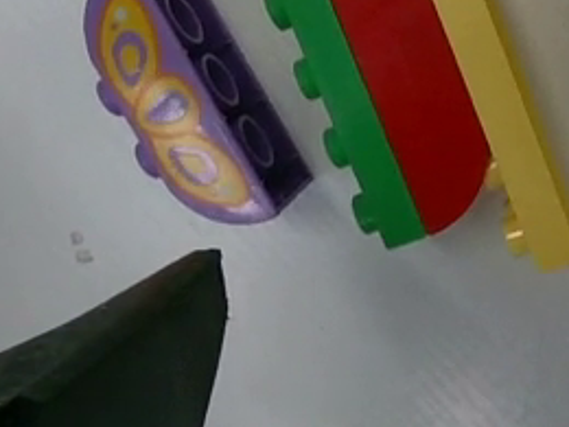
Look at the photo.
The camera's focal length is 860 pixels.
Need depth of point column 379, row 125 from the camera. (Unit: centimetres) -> About 17.4 cm.
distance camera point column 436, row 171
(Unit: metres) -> The camera is 0.174 m from point column 436, row 171.
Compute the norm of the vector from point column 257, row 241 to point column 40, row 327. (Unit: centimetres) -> About 6.7 cm apart.
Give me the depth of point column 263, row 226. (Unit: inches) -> About 8.7 in from the camera.
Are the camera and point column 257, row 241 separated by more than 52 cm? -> no
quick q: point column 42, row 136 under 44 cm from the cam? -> yes
